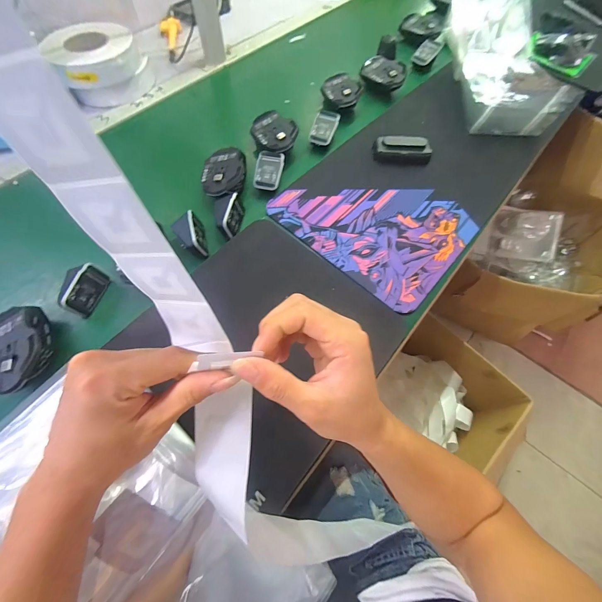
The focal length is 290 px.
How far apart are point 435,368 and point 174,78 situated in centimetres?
100.2

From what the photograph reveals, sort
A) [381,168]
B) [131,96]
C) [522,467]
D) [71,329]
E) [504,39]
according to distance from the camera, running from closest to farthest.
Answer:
[71,329], [381,168], [131,96], [504,39], [522,467]

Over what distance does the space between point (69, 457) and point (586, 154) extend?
1.24m

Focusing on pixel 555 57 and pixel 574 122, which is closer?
pixel 555 57

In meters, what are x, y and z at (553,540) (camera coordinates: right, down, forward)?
(0.748, 0.708, 0.872)

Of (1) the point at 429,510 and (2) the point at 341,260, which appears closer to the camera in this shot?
(1) the point at 429,510

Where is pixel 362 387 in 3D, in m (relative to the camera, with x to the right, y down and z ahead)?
(0.041, 0.058, 0.197)

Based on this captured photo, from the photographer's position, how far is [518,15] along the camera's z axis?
0.66 m

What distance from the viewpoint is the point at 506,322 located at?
3.126 ft

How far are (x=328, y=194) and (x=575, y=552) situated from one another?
1.24 metres

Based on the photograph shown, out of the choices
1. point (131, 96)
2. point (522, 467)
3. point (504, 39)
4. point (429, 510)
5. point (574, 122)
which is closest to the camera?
point (429, 510)

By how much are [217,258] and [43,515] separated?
0.32 meters

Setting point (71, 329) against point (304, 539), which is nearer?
point (304, 539)

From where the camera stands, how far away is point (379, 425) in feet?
0.71

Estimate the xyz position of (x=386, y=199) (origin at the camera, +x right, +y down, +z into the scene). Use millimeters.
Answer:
(150, -179, 518)

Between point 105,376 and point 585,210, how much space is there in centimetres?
126.7

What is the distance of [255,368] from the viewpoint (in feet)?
0.61

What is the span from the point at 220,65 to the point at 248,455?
844 mm

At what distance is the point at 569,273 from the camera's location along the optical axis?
0.87m

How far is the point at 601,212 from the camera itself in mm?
884

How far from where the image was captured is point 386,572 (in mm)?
388

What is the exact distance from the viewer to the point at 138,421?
180mm

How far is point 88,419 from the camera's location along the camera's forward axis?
0.533 feet
